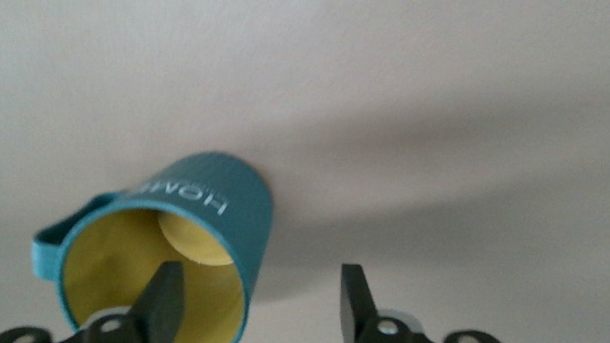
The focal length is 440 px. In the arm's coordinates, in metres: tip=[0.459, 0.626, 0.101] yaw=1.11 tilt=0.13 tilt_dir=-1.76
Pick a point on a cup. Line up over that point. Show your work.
Cup: at (201, 214)
Going straight down, the gripper lands at: (295, 197)
Gap right in the picture: about -0.030 m
Gap up in the picture: about 0.018 m (measured in the arm's xy plane; from this camera angle, the point appears below the landing spot)
Picture right, in the arm's axes = (cos(yaw), sin(yaw)) = (cos(1.11), sin(1.11)) = (0.445, 0.896)
Picture up, in the arm's axes = (-sin(yaw), cos(yaw)) = (-0.896, 0.445)
Move = gap right * picture right + gap up * picture up = -0.030 * (0.445, 0.896) + 0.018 * (-0.896, 0.445) = (-0.029, -0.019) m
Target = tip + move = (0.459, 0.626) + (-0.029, -0.019) = (0.430, 0.607) m
Distance to move = sqrt((-0.029)^2 + (-0.019)^2) = 0.035 m
Lined up before the move (within 0.02 m)? 0.035 >= 0.02, so no
